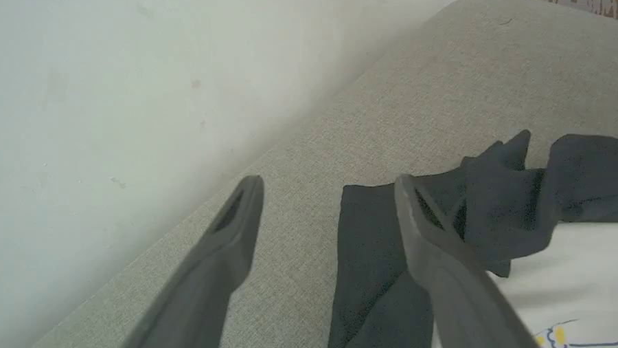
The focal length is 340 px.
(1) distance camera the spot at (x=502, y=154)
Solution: 0.256 m
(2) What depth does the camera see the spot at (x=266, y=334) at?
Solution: 0.236 m
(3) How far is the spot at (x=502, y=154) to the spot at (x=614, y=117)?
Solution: 0.130 m
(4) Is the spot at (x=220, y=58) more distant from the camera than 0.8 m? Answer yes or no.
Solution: no
